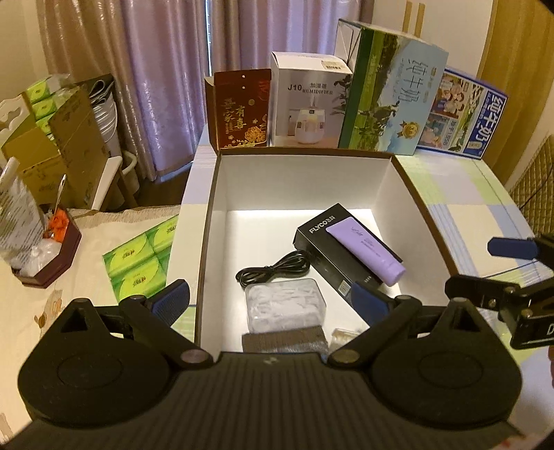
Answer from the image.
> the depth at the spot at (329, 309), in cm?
29.5 cm
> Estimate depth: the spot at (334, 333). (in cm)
25.0 cm
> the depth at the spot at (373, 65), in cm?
36.3 cm
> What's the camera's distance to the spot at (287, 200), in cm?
38.1 cm
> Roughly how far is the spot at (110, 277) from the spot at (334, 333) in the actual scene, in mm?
492 mm
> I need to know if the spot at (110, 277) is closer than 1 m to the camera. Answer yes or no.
yes
